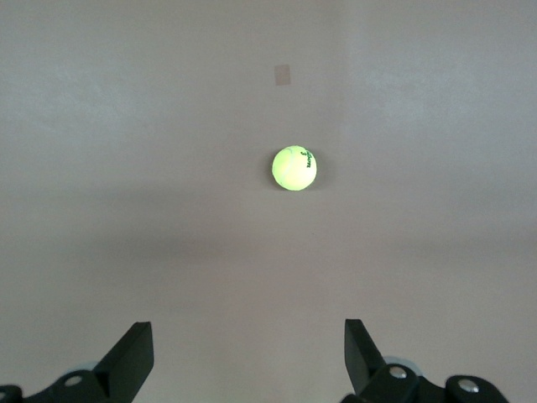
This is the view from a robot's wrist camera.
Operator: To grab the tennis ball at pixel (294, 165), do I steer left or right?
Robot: My answer: right.
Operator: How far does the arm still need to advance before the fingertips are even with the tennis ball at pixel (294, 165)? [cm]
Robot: The tennis ball at pixel (294, 165) is 32.5 cm ahead.
